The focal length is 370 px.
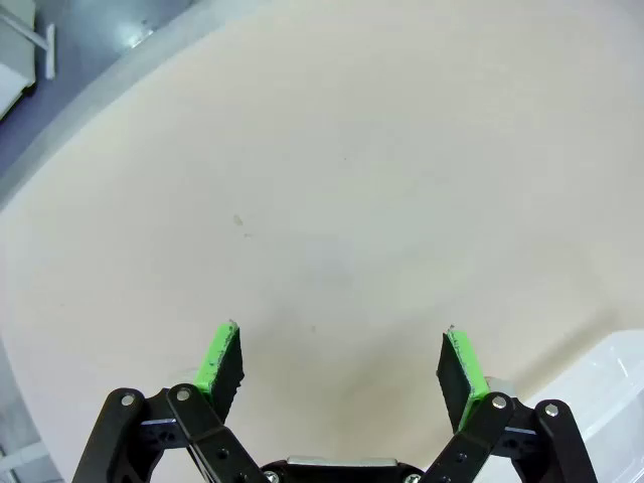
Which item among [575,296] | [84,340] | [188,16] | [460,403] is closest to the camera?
[460,403]

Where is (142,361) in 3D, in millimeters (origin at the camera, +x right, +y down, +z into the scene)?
(-143, 92, 257)

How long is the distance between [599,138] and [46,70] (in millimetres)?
2129

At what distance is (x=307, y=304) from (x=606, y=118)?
283 millimetres

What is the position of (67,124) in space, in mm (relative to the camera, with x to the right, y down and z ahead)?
(-1129, -545, 1280)

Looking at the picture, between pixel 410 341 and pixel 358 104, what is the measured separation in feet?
0.558

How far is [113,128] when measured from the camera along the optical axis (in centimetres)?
28.3

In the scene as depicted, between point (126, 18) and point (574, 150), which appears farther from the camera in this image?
point (126, 18)

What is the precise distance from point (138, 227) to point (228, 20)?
0.199m

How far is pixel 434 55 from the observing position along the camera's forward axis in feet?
0.808

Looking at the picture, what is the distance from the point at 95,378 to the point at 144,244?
13.2 centimetres

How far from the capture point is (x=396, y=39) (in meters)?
0.252

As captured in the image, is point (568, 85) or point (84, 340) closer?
point (568, 85)

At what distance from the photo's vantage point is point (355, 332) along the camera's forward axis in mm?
236

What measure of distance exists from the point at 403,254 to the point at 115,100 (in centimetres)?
29.2

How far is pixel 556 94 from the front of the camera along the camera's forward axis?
0.749ft

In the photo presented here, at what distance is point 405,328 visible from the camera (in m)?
0.231

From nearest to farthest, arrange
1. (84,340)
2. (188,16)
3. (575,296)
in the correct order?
1. (575,296)
2. (84,340)
3. (188,16)

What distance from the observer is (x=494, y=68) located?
0.781 feet

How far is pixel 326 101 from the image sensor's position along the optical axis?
0.836 feet

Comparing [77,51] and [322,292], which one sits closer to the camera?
[322,292]

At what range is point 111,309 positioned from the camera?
266 mm

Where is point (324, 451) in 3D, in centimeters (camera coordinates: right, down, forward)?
(0.2, 14.5, 23.1)
